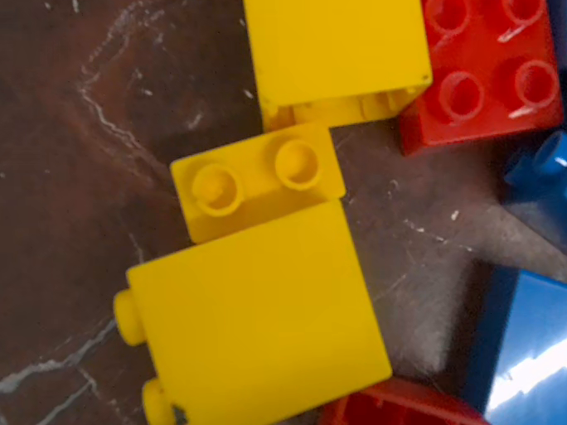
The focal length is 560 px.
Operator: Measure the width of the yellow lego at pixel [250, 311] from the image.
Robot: Roughly 3.8cm.
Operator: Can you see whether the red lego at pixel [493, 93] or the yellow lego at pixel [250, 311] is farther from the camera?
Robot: The red lego.
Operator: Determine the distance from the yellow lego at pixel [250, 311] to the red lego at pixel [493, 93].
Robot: Roughly 6.5cm.
